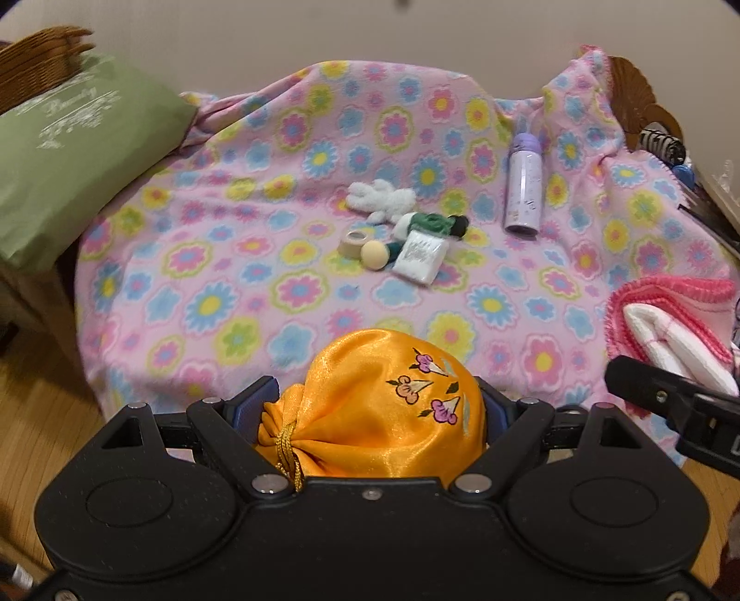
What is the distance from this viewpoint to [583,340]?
365 mm

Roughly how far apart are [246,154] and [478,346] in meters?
0.502

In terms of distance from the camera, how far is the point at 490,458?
6.7 centimetres

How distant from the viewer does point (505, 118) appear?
541 millimetres

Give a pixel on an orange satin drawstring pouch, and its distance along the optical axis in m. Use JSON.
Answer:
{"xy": [374, 421], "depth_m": 0.095}

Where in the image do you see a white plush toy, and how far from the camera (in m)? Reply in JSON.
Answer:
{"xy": [382, 199], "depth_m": 0.531}

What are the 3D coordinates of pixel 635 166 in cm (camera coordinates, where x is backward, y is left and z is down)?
(-41.8, -43.6, -22.6)

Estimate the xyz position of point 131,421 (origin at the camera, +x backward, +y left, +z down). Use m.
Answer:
(-0.077, 0.069, 0.034)

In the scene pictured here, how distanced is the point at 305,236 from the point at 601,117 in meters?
0.564

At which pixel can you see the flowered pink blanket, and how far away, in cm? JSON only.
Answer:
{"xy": [232, 259], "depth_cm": 42.0}

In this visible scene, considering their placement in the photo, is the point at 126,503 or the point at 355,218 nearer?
the point at 126,503

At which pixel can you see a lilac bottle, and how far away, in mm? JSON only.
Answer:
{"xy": [524, 185], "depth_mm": 532}

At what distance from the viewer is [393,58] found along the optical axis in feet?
1.667

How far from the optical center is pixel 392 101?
1.705ft

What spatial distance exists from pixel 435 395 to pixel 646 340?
10.8 cm

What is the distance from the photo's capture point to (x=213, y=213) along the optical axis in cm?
48.9

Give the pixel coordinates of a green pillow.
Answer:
[68, 153]

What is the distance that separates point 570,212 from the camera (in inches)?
20.38

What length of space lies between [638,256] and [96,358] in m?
0.737

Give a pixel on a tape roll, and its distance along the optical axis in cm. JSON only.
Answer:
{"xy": [353, 242], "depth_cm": 45.1}

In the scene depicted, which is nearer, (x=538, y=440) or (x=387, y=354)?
(x=538, y=440)

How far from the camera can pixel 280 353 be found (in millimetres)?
328

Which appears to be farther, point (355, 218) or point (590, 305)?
point (355, 218)
